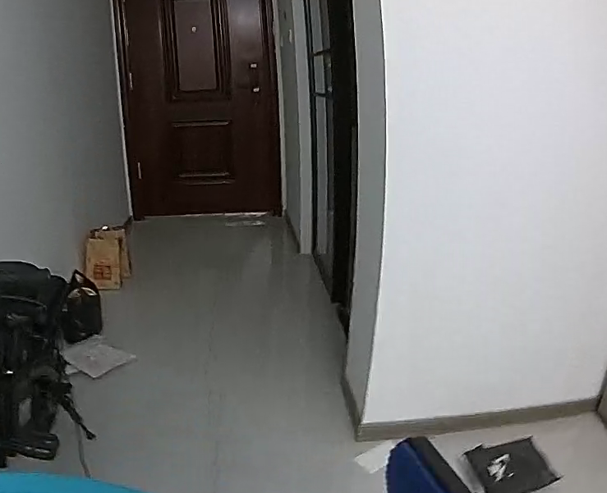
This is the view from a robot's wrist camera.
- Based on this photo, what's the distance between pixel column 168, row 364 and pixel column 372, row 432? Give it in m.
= 0.86
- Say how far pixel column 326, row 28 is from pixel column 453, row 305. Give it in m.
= 1.52
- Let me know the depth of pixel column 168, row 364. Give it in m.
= 1.92
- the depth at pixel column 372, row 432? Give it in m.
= 1.56
